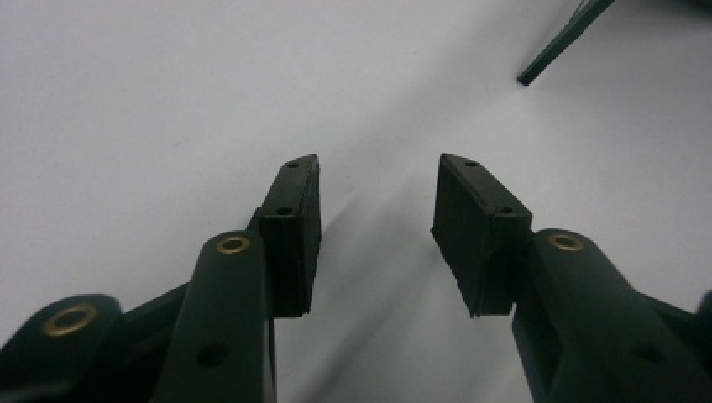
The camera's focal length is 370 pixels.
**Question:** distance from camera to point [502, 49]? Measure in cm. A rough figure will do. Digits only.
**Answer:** 16

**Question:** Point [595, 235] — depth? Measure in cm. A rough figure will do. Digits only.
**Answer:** 12

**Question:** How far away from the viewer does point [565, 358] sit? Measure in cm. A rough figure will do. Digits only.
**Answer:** 5

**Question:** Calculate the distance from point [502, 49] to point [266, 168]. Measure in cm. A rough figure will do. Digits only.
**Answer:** 12

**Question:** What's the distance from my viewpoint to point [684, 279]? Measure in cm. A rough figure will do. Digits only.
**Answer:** 11

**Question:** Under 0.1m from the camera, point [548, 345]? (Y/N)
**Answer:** Y

